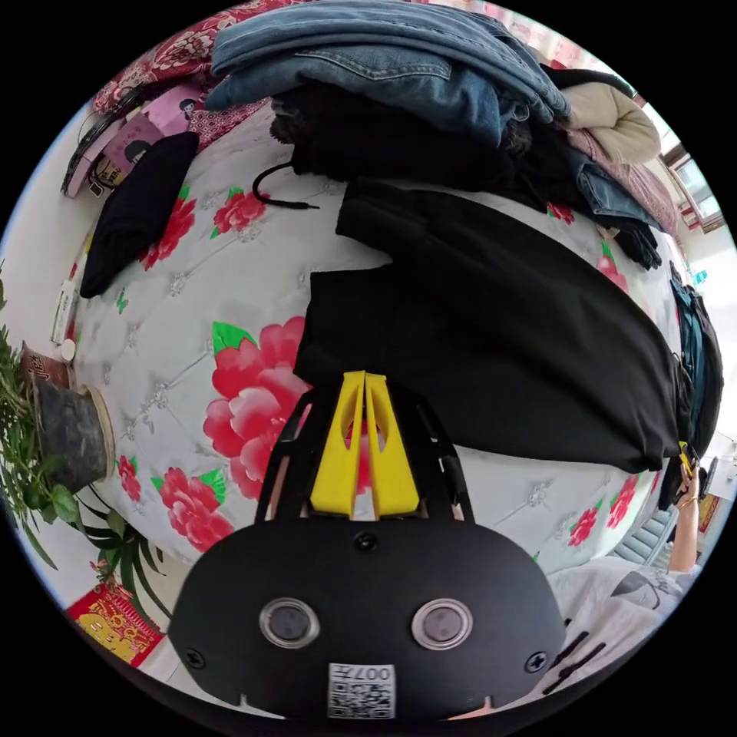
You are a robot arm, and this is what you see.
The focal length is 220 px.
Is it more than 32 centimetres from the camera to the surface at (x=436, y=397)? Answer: no
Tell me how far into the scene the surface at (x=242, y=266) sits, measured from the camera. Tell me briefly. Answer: Depth: 17.2 centimetres.
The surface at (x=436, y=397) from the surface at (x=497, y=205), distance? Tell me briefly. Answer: Around 23.3 centimetres, point to point.
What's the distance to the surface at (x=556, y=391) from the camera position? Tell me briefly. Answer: 16.5 centimetres from the camera.
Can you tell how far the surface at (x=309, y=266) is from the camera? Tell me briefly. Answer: Roughly 17.2 centimetres from the viewpoint.
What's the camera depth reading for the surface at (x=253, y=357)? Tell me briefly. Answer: 16.9 centimetres.
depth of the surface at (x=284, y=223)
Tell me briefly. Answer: 17.4 centimetres, roughly.
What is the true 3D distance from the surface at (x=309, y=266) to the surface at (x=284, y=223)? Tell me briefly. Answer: About 6.3 centimetres.
